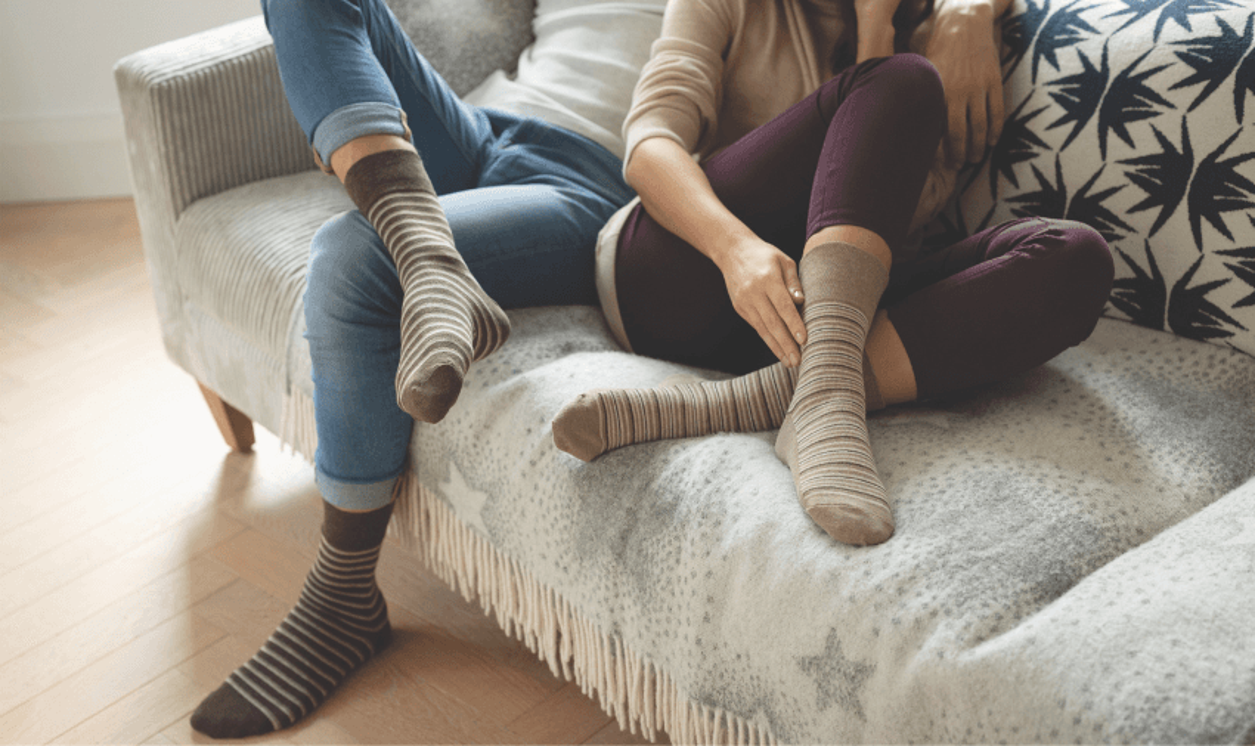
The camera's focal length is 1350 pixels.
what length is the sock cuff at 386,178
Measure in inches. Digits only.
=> 4.2
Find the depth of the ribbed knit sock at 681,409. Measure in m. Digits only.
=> 1.587
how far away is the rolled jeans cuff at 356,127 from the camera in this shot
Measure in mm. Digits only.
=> 1714
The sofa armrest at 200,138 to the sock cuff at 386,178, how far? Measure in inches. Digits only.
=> 27.4
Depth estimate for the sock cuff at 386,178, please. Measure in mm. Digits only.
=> 1704
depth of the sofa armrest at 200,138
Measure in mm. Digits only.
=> 2249
